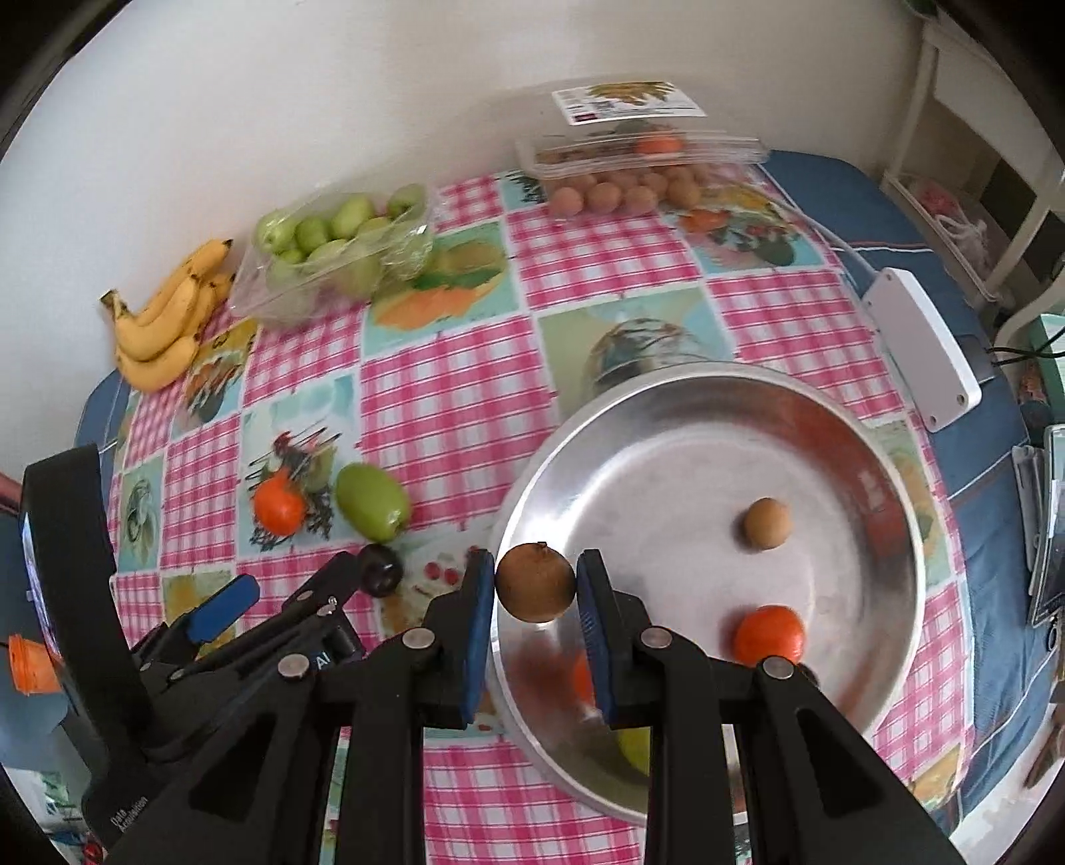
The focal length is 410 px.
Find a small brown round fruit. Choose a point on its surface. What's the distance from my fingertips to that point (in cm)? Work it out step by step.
Where the fingertips would meet: at (533, 570), depth ≈ 12.9 cm
Small brown round fruit: at (534, 583), depth ≈ 11.9 cm
Forward = object depth − fingertip depth = 11.9 − 12.9 = -1.0 cm
Right of the fingertips ≈ 0.0 cm
Down from the fingertips ≈ 0.1 cm
Total distance = √(forward² + right² + down²) = √((-1.0)² + 0.0² + 0.1²) = 1.0 cm
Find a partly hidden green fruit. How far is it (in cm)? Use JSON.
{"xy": [633, 746], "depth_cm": 14.5}
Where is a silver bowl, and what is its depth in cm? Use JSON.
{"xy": [859, 439], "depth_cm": 16.8}
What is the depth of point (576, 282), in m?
0.261
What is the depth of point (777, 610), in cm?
15.5
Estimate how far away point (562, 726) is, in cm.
16.5
